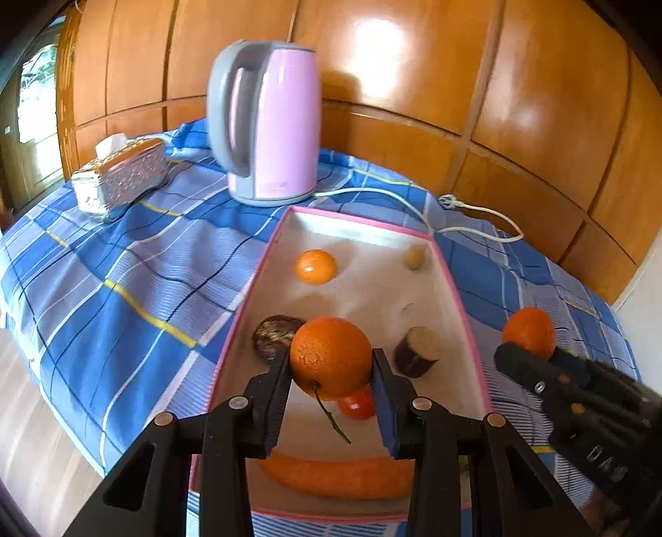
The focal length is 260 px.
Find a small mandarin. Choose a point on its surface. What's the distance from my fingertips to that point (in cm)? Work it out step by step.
Where the fingertips would meet: pixel (327, 354), depth ≈ 13.1 cm
Small mandarin: pixel (316, 267), depth ≈ 22.8 cm
Ahead = object depth − fingertip depth = 22.8 − 13.1 = 9.7 cm
Right of the fingertips ≈ -1.1 cm
Down from the fingertips ≈ -5.3 cm
Total distance = √(ahead² + right² + down²) = √(9.7² + (-1.1)² + (-5.3)²) = 11.1 cm
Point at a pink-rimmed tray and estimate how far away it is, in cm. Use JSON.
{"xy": [372, 289], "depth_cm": 25.7}
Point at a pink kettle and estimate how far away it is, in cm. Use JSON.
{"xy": [272, 123], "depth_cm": 26.7}
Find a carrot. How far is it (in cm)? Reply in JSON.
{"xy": [335, 475], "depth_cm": 11.0}
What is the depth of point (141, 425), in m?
0.12
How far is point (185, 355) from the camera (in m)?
0.17
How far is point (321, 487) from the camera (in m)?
0.10
